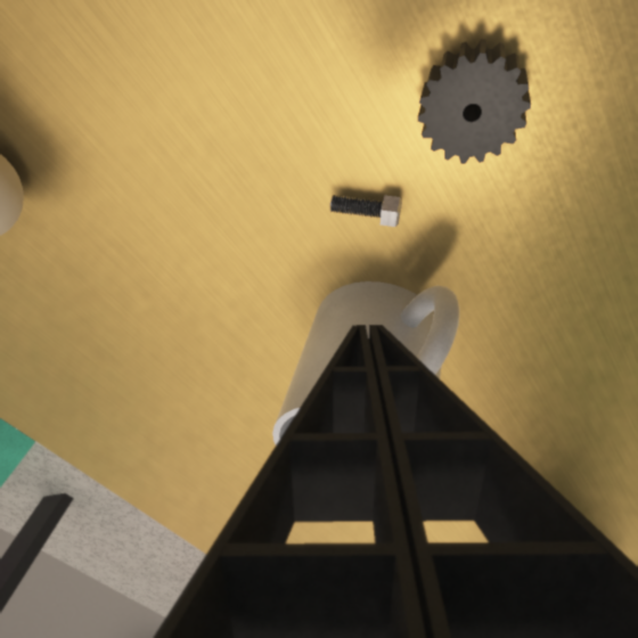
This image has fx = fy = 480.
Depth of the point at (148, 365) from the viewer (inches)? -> 13.9
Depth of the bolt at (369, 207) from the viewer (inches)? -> 8.2
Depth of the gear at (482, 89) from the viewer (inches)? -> 6.2
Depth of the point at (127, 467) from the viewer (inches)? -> 19.6
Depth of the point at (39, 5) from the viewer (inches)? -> 7.5
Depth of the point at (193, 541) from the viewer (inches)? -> 24.1
